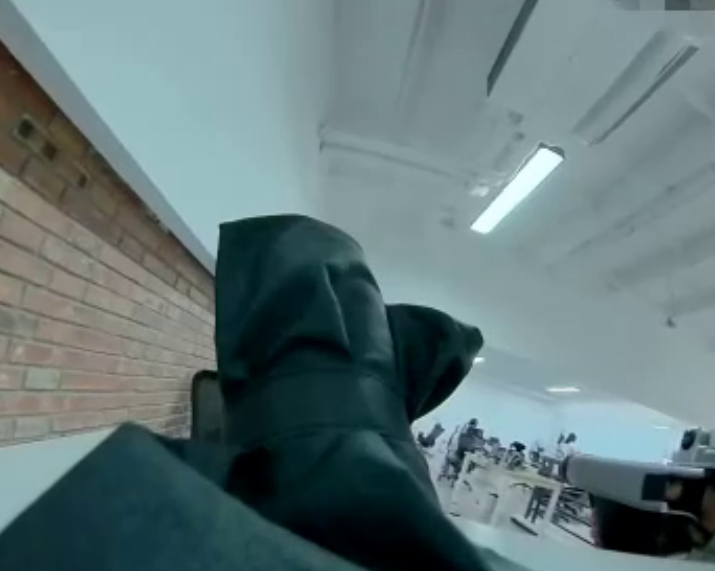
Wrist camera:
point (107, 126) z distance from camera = 18.7 inches
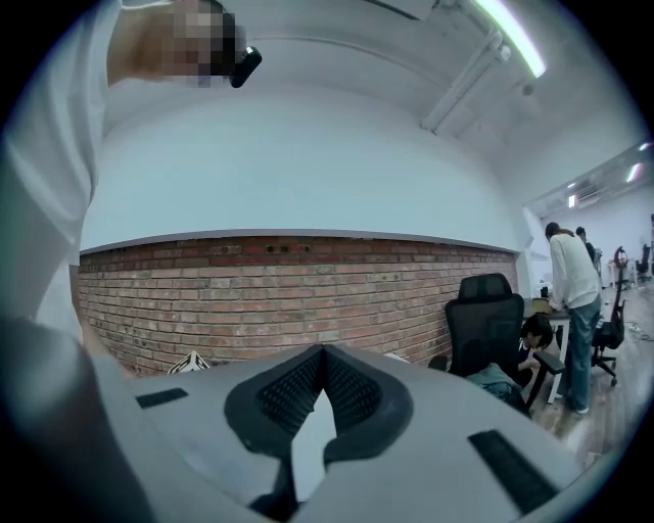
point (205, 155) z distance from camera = 25.4 inches
